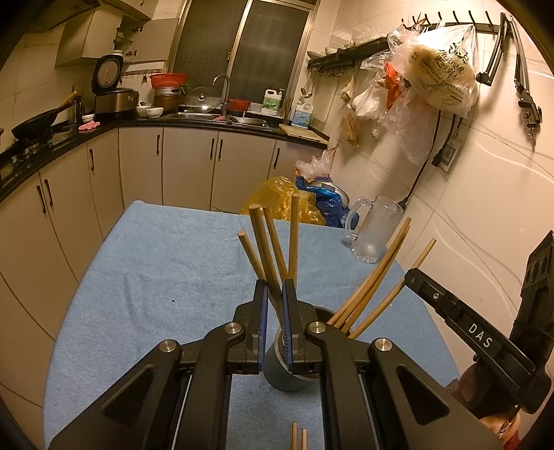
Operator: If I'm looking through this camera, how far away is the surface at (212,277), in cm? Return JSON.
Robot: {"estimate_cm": 33.7}
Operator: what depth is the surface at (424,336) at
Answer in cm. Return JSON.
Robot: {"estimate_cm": 31.7}
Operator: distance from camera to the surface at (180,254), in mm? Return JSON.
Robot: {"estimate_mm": 357}
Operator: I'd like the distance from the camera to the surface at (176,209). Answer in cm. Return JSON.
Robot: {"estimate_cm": 46.1}
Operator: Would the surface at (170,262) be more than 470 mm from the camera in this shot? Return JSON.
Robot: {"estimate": false}
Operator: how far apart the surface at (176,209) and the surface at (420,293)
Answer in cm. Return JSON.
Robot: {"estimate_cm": 48.7}
